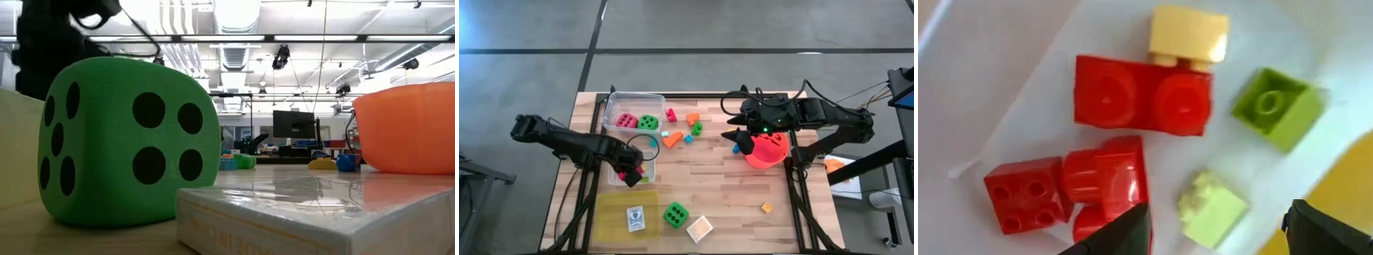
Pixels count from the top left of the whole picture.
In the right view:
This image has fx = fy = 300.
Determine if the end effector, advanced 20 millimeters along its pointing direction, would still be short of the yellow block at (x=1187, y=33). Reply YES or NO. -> YES
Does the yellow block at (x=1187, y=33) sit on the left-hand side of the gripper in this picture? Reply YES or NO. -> YES
